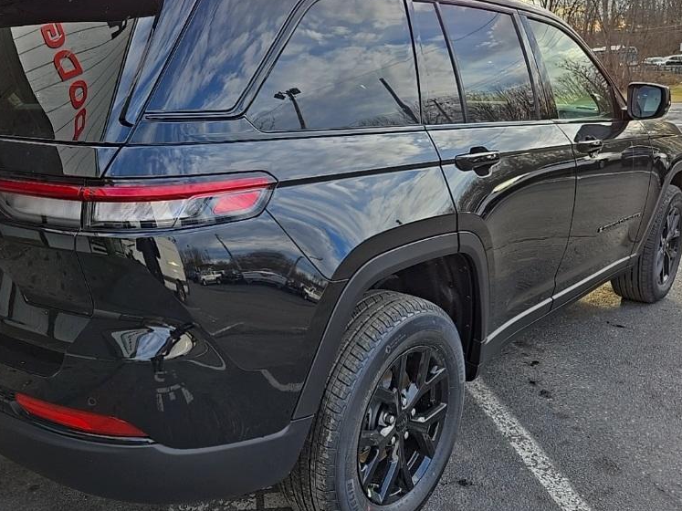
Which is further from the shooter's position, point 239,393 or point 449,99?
point 449,99

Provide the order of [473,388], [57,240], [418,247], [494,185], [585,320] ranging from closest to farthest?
[57,240], [418,247], [494,185], [473,388], [585,320]

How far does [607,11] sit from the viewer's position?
1286 inches

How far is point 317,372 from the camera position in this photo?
180 cm

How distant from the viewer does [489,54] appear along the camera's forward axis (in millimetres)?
2715

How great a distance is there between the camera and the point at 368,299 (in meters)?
2.14

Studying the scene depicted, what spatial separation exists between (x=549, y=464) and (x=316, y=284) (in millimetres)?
1602

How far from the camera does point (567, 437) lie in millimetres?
2941

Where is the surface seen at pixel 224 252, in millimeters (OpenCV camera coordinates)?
(-294, -8, 1536)

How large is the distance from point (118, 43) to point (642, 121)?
3.31 meters

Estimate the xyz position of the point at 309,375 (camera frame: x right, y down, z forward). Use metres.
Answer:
(-0.09, 0.34, 1.78)

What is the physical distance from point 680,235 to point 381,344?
3591mm

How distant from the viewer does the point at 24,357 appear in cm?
164

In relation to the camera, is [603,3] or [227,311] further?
[603,3]

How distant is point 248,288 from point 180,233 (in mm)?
233

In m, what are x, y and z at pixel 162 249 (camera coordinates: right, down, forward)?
(-0.43, -0.01, 1.46)

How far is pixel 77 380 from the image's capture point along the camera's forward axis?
1.55m

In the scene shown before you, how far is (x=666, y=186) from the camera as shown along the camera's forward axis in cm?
420

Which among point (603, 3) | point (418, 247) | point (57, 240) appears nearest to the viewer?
point (57, 240)

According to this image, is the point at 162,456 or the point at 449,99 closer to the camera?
the point at 162,456

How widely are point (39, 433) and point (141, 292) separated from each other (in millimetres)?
532

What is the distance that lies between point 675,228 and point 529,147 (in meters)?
2.44

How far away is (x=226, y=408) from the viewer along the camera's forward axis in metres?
1.62
